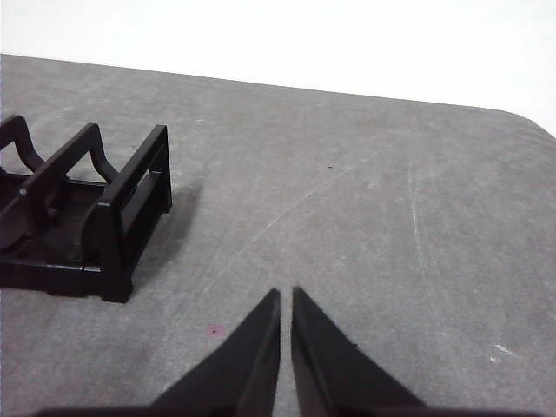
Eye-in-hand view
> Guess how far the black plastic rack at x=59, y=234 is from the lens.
About 25.2 cm
